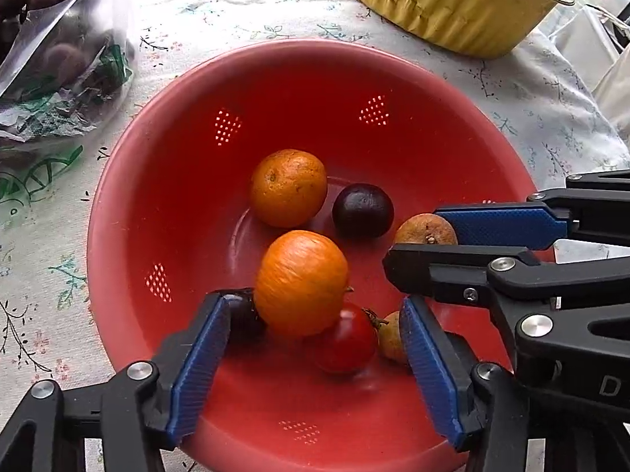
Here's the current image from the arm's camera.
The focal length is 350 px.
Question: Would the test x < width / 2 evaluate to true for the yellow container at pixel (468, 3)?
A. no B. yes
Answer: A. no

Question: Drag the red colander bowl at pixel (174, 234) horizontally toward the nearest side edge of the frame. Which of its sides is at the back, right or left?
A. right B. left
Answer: A. right

